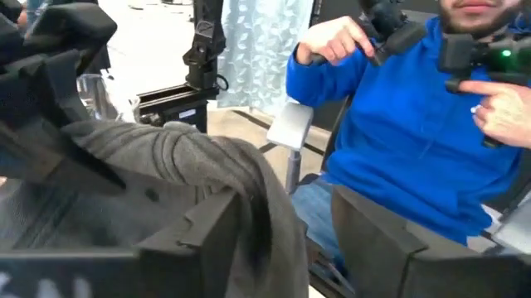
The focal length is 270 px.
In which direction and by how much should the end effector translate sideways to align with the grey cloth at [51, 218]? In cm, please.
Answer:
Left 13.7cm
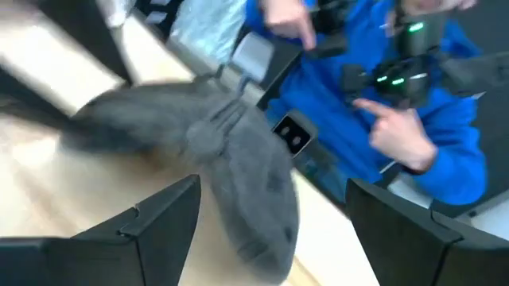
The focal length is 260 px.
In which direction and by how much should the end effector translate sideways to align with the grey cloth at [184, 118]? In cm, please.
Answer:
Left 4.7cm
